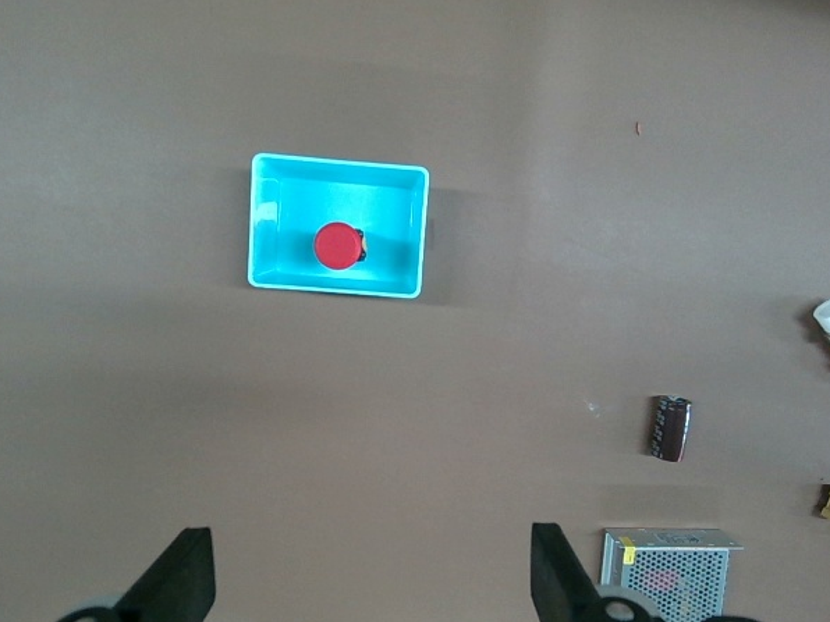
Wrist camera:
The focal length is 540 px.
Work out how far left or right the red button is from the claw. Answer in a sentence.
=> Measured sideways from the fingers, the position of the red button is 0.049 meters left.
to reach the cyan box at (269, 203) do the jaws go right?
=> no
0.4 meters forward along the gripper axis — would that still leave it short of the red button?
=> no
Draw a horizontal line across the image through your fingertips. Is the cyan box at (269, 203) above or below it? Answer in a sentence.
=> The cyan box at (269, 203) appears above the fingertips in the image.
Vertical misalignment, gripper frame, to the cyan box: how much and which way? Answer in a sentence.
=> In the tool frame, the cyan box's up/down displacement from the approach line is 0.150 meters up.
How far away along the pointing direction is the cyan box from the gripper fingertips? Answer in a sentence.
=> Counting only the direction the gripper points, the cyan box is ahead of the jaw tips by 0.329 meters.
